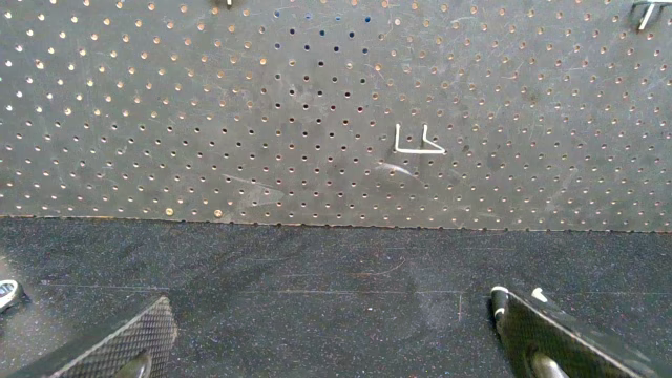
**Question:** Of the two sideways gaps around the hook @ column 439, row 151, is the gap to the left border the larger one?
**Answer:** Yes

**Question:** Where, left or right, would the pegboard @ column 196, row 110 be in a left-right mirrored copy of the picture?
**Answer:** Right

